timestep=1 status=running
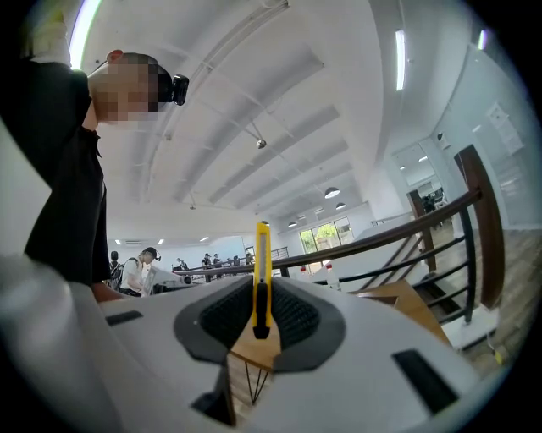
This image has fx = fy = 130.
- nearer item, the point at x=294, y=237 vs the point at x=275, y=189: The point at x=275, y=189.
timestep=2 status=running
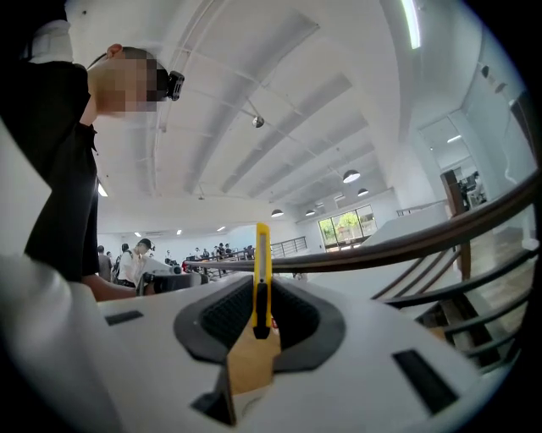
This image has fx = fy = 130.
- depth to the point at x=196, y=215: 4.5 metres.
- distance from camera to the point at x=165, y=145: 2.2 metres.
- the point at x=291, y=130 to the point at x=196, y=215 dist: 4.2 metres.
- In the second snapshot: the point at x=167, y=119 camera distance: 1.5 metres.
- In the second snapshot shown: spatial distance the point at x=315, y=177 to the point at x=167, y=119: 5.2 metres.
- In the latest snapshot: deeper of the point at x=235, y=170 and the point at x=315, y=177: The point at x=315, y=177.
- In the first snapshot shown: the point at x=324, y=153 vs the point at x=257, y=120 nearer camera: The point at x=257, y=120.
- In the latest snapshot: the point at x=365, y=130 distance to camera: 2.9 metres.
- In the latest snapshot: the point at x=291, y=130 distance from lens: 2.8 metres.
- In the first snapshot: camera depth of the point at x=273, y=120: 2.5 metres.
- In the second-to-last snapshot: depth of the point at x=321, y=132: 3.0 metres.
